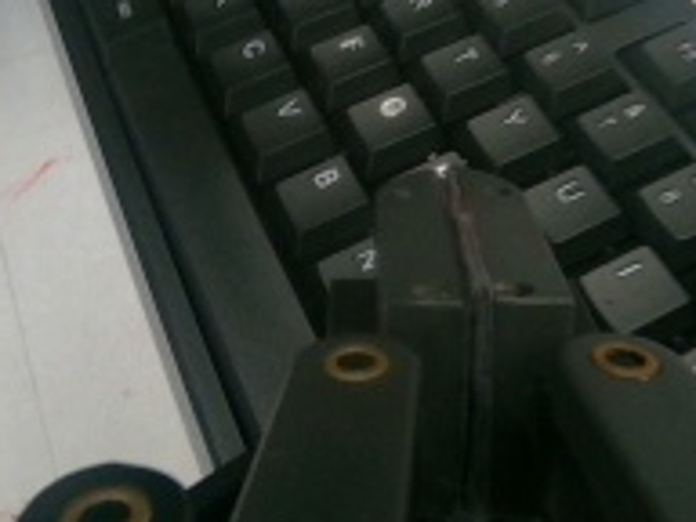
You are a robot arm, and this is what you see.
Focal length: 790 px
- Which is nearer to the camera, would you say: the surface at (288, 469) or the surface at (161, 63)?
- The surface at (288, 469), it seems.
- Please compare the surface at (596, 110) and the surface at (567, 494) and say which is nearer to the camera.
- The surface at (567, 494), it seems.
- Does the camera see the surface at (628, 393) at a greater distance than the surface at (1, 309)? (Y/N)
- N
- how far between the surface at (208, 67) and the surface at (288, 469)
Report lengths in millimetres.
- About 123 mm apart.
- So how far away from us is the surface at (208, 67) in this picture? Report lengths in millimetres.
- 166 mm from the camera.
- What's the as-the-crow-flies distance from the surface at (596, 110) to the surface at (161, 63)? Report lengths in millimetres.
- It's about 91 mm.
